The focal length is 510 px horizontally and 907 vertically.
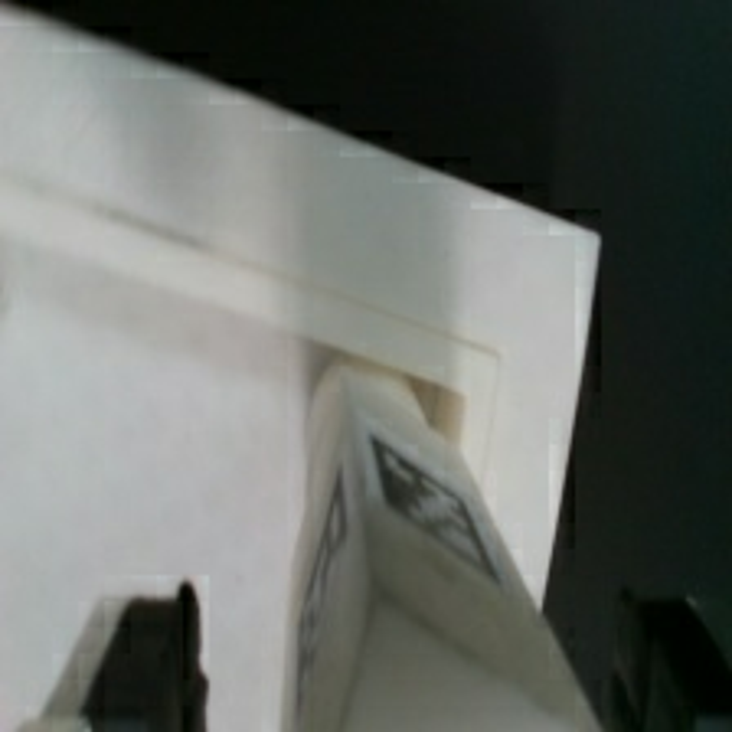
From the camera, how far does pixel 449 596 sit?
0.066 metres

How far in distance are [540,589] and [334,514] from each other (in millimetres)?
67

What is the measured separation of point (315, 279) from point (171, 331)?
48mm

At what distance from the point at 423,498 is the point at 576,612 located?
102mm

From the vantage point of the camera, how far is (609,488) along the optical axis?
161 mm

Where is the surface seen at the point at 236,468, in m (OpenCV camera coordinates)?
(-0.038, 0.017, 0.146)

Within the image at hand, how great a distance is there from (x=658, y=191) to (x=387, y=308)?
0.291 ft

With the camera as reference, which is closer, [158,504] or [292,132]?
[292,132]

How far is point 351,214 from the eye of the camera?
0.376 feet

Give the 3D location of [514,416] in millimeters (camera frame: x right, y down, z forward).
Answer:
(34, 8, 124)

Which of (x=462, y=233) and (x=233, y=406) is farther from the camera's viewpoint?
(x=233, y=406)

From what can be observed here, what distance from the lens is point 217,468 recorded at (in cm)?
14.5

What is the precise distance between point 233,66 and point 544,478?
0.323ft

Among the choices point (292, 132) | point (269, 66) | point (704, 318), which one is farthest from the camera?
point (704, 318)

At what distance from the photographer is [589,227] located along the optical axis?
150mm

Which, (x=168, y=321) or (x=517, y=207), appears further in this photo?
(x=168, y=321)

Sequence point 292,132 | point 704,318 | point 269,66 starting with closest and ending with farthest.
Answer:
point 292,132 → point 269,66 → point 704,318

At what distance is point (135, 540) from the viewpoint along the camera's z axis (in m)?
0.145

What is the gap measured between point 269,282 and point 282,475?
43mm

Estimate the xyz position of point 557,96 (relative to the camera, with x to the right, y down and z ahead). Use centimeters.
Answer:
(5.2, -4.1, 14.4)

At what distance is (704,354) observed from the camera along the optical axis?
0.158m

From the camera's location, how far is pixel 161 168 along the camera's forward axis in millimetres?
110

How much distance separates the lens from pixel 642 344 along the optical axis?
156mm
